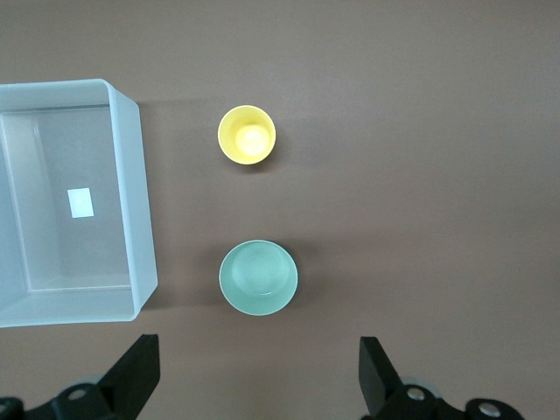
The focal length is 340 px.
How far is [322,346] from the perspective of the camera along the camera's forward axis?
58.1cm

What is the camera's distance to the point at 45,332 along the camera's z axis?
0.58 m

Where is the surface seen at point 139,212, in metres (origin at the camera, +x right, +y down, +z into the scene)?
(-0.212, -0.002, 0.501)

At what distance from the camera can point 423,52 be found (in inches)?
20.19

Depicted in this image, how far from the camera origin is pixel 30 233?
552 millimetres

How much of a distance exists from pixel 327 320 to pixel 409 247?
0.18 meters

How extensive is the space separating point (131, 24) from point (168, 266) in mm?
381

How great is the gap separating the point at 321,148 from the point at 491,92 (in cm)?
27.6

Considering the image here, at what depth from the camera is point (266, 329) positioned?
22.72 inches

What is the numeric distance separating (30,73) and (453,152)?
672mm

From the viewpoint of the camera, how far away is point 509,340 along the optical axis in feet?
1.90

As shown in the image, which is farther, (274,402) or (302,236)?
(274,402)

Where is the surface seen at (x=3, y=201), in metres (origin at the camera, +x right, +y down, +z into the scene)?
(-0.440, -0.019, 0.529)

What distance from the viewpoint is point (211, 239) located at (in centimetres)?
55.6

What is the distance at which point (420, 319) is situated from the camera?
57.3 cm

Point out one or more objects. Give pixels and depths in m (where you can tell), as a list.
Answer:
- pale green bowl (258, 278): 0.564 m
- clear plastic bin (141, 192)
- yellow cup (248, 134): 0.531 m

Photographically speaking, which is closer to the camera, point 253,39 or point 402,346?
point 253,39
